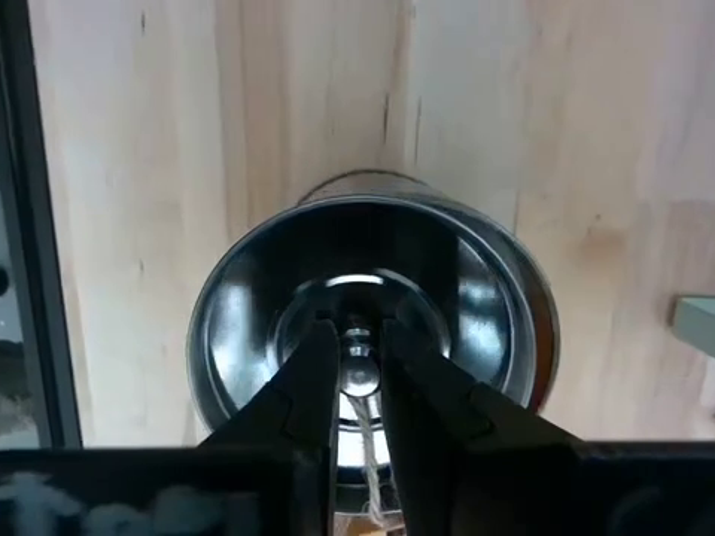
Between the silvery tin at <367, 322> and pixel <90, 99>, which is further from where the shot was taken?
Pixel <90, 99> sits farther back.
